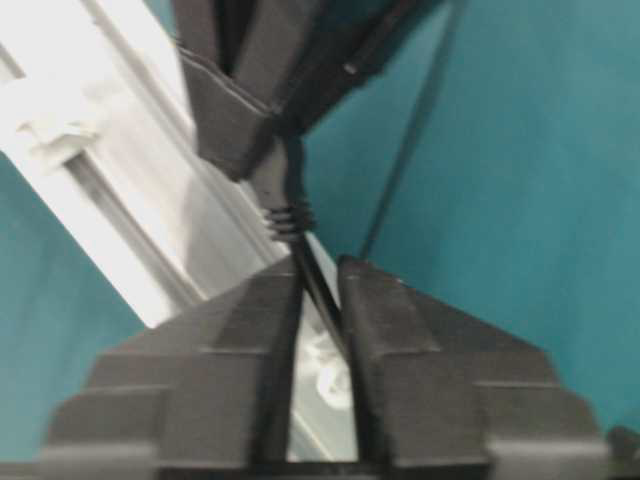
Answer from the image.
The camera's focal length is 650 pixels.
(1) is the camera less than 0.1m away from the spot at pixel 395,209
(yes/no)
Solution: No.
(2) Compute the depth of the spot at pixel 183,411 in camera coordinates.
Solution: 7.9cm or so.
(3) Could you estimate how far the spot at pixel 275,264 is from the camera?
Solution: 14.1cm.
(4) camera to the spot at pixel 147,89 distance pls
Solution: About 20.3cm.
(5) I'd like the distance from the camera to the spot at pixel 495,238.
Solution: Approximately 26.5cm.
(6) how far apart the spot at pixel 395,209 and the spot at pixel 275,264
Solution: 12.1cm or so.
